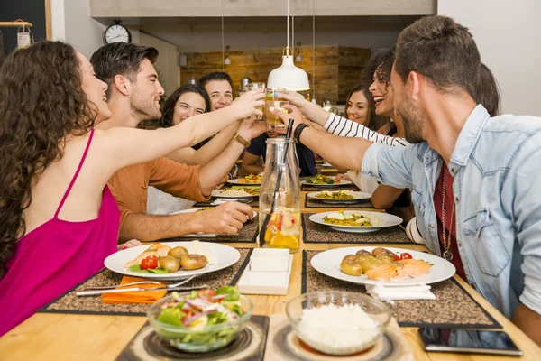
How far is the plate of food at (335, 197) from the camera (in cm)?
275.8
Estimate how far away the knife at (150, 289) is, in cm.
120.7
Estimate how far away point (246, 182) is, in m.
3.568
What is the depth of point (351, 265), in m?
1.285
